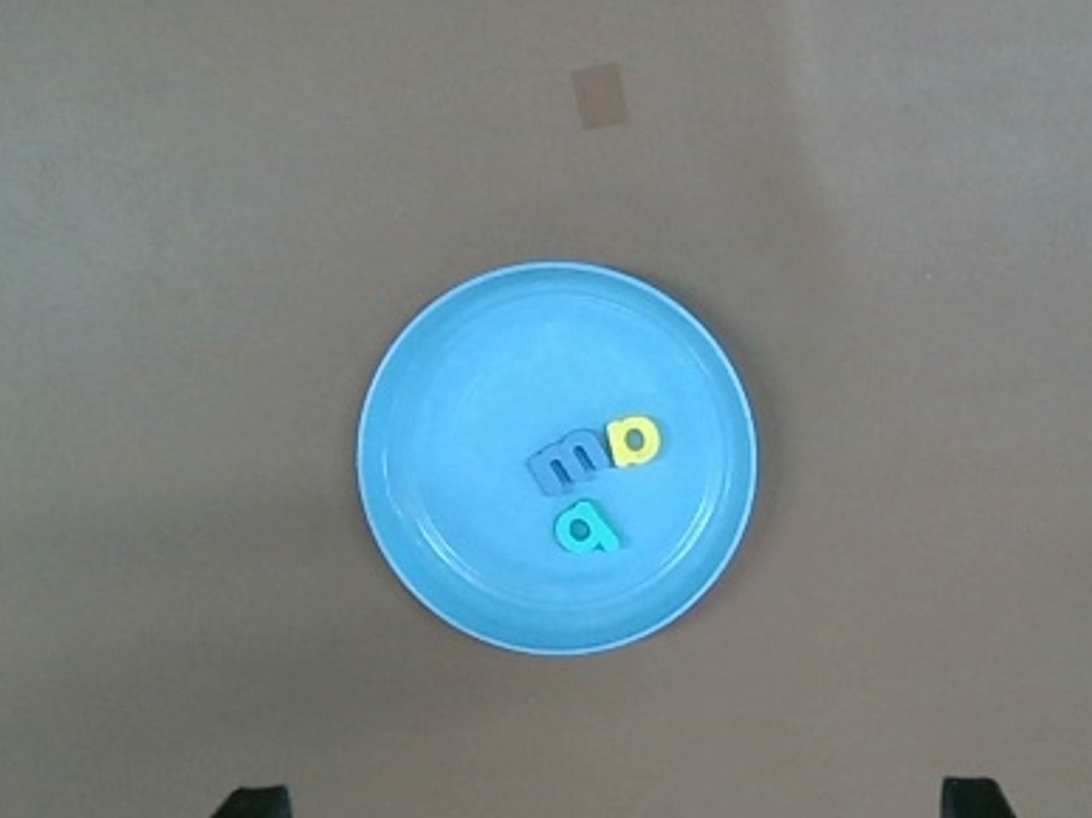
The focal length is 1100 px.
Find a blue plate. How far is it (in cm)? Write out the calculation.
Position in the image: (554, 432)
Edge pixels: (359, 458), (754, 458)
Size in pixels = 754 - 359 = 395 px
True size ≈ 19.7 cm
Distance from the camera = focal length * true size / size in pixels = 1100 * 19.7 / 395 = 54.9 cm
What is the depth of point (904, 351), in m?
0.56
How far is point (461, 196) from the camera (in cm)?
55.3
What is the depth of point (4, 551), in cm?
56.8
